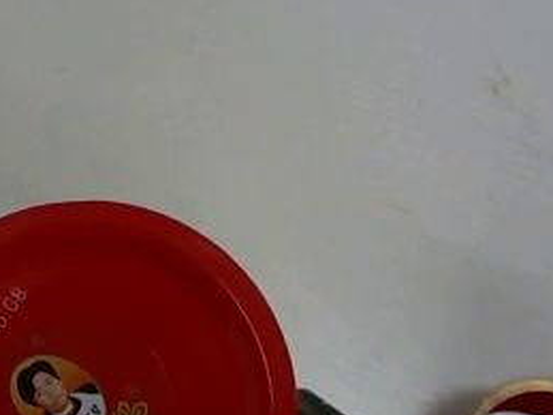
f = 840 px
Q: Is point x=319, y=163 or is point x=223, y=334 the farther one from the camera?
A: point x=319, y=163
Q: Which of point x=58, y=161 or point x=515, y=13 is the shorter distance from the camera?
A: point x=58, y=161
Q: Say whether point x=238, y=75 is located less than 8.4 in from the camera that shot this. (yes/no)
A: no
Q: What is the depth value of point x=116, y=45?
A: approximately 12.3 in
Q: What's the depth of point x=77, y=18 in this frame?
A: approximately 12.3 in
